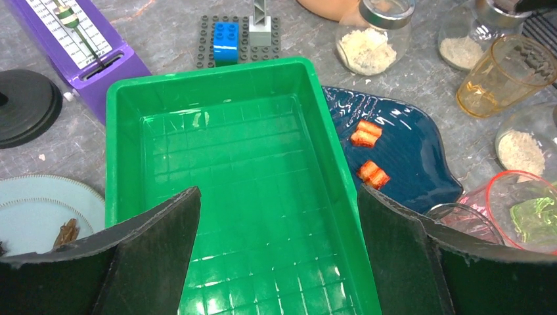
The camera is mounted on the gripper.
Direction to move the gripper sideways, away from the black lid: right.
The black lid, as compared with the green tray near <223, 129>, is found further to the left in the image.
